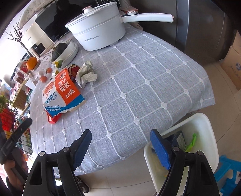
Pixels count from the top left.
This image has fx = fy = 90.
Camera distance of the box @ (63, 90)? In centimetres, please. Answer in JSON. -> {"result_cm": 21.8}
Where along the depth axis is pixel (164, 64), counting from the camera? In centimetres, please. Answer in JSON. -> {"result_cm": 22.4}
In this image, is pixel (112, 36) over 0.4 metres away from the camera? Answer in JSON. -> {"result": false}
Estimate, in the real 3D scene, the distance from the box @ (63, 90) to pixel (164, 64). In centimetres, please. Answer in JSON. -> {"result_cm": 29.2}
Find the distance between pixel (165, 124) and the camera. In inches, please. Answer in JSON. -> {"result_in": 7.1}
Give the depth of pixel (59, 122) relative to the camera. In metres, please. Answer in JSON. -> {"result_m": 0.261}
